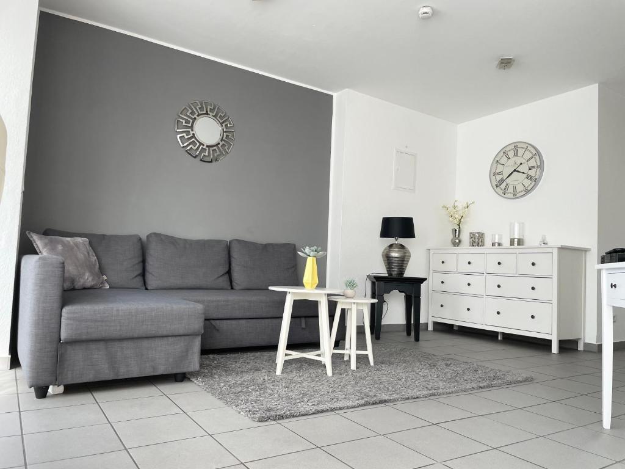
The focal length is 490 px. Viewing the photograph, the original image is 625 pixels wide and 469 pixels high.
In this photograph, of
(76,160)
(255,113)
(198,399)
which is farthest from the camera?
(255,113)

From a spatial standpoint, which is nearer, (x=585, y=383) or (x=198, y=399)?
(x=198, y=399)

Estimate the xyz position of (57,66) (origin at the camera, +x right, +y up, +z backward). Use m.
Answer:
(-1.94, 1.27, -3.70)

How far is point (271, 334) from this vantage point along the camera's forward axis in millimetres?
3701

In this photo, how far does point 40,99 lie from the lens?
361 cm

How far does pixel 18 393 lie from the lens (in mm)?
2438

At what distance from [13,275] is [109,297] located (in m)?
0.65

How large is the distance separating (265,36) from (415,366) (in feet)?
9.28

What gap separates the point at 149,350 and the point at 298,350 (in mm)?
1565

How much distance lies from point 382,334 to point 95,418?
3.38m

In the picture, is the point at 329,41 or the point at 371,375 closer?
the point at 371,375

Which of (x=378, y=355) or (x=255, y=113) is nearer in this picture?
(x=378, y=355)

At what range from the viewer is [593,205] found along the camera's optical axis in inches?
181

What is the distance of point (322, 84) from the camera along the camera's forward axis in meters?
4.98

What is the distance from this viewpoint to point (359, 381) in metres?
2.89

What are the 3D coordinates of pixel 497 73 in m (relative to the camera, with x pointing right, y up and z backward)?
(1.71, 1.49, -4.52)

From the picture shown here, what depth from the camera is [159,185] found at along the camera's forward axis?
4129 mm

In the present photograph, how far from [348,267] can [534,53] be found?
2.55 m

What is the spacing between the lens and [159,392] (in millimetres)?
2549

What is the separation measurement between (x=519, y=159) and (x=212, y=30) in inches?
135

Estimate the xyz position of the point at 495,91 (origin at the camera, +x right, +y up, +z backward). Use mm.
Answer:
(1871, 1454, -4969)

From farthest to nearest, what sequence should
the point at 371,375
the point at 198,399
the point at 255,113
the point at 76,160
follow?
the point at 255,113 > the point at 76,160 > the point at 371,375 > the point at 198,399

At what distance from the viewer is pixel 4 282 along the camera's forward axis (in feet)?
9.51
